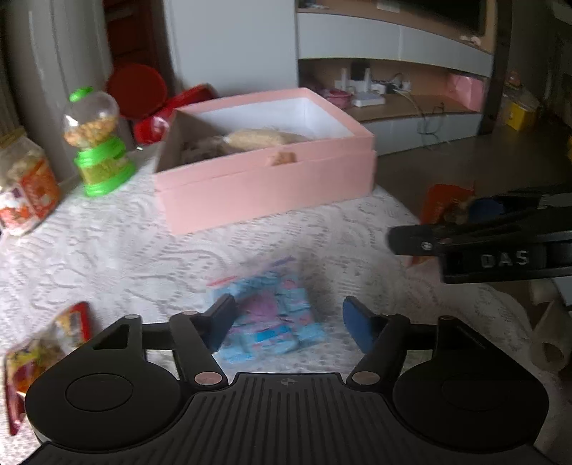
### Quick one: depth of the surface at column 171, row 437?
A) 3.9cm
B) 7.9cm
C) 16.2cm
A

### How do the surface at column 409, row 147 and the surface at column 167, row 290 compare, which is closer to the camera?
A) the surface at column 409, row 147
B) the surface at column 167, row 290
B

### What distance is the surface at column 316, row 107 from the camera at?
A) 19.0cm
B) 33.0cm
B

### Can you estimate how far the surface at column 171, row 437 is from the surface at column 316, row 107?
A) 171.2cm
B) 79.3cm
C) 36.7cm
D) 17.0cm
C

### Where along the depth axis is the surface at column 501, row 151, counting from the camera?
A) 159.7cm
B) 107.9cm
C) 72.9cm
A

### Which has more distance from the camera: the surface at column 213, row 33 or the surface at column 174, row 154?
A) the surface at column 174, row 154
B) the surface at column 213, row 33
B

